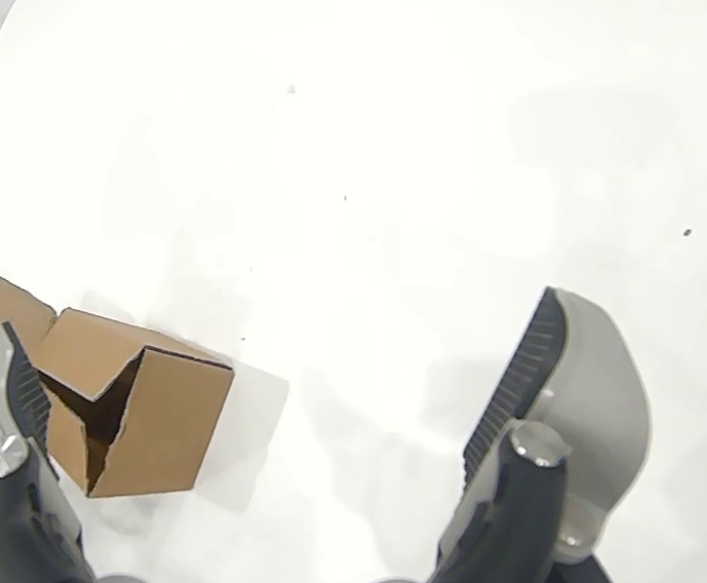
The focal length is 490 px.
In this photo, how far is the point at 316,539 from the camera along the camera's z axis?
264 mm

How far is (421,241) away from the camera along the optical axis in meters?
0.295

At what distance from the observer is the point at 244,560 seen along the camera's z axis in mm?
273

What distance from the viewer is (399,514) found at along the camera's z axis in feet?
0.839

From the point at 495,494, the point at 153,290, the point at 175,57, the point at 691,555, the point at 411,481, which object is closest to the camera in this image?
the point at 495,494

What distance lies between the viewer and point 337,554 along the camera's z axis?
259 millimetres

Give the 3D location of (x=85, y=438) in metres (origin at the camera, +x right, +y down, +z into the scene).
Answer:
(-0.141, 0.081, 0.247)

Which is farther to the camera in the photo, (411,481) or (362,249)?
(362,249)

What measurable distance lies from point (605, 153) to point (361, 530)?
22.6 centimetres

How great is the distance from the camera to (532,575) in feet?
0.233

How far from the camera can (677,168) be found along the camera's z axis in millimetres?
263

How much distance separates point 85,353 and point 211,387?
0.079 meters

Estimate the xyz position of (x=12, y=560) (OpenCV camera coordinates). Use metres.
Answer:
(-0.047, 0.039, 0.061)

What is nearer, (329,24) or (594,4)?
(594,4)

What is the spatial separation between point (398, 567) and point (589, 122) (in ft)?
0.803

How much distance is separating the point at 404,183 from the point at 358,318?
0.282ft

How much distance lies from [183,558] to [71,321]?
0.160 metres

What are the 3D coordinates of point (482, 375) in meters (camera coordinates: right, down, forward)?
(0.065, 0.042, 0.263)

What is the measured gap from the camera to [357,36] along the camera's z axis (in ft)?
1.165

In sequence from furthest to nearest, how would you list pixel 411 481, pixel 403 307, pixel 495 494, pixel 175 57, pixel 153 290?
pixel 175 57 → pixel 153 290 → pixel 403 307 → pixel 411 481 → pixel 495 494

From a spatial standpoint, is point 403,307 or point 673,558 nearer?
point 673,558

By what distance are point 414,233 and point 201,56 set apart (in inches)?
10.13

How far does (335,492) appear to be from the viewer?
269 mm
